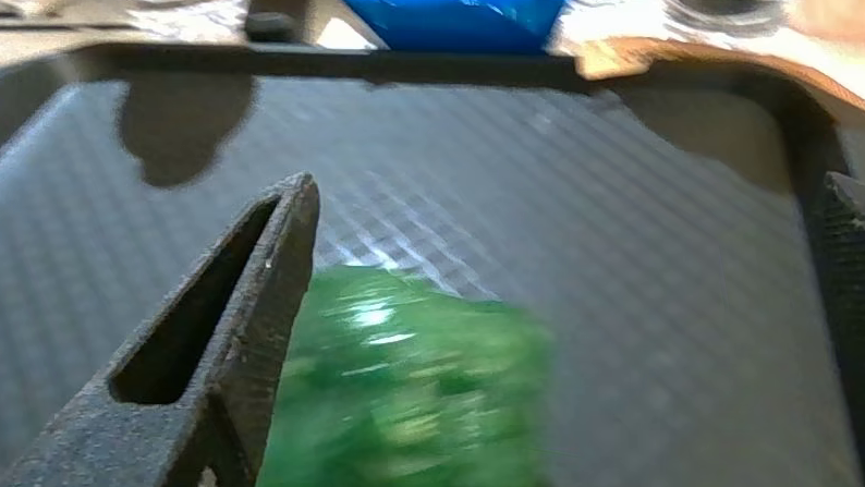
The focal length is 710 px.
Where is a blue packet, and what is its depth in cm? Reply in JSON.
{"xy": [463, 12], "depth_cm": 34.9}
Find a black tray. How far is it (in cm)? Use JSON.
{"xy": [667, 208], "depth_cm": 29.1}
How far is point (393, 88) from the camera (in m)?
0.356
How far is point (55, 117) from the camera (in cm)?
35.2
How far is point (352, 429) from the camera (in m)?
0.168
